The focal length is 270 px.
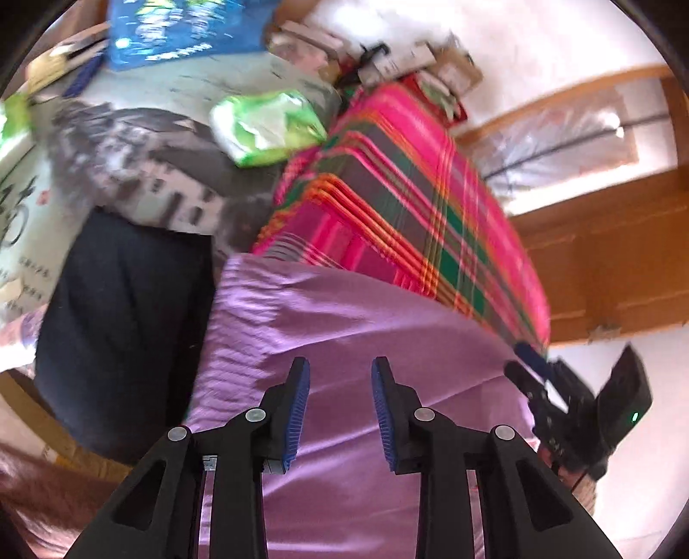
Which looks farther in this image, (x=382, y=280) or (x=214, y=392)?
(x=382, y=280)

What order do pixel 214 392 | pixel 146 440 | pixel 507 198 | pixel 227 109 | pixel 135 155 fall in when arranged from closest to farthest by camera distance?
pixel 214 392 < pixel 146 440 < pixel 135 155 < pixel 227 109 < pixel 507 198

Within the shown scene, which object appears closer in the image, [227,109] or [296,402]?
[296,402]

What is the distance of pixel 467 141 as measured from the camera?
3.411 feet

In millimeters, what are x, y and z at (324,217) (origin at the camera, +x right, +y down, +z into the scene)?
(-13, -56, 183)

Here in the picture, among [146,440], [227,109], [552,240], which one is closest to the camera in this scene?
[146,440]

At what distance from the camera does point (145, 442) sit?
0.16 metres

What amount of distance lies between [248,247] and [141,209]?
130mm

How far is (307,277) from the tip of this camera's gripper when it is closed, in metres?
0.05

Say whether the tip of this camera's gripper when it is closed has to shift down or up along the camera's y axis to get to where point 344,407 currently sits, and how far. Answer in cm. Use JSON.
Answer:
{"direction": "down", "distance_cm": 3.2}

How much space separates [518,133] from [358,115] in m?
1.45

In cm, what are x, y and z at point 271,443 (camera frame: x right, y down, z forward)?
(-2.0, 4.1, 6.5)

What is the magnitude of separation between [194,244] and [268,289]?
0.416 feet

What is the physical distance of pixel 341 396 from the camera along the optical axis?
0.15 metres

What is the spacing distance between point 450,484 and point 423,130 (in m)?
0.39

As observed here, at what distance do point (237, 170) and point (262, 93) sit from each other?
0.17m

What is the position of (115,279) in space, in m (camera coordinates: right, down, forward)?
(-0.186, -0.014, 0.157)

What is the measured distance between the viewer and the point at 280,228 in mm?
181

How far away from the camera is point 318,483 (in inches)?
5.53

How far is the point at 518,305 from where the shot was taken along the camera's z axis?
0.42 metres

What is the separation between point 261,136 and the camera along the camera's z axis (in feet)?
0.81

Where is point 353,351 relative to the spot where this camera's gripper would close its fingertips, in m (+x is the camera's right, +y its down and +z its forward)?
(0.006, 0.000, 0.034)

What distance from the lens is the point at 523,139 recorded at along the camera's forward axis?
1078 millimetres

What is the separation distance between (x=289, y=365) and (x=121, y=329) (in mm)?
155

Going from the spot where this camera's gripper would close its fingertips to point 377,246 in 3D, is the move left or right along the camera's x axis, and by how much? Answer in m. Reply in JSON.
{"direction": "right", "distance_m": 0.027}

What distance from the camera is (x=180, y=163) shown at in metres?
0.23
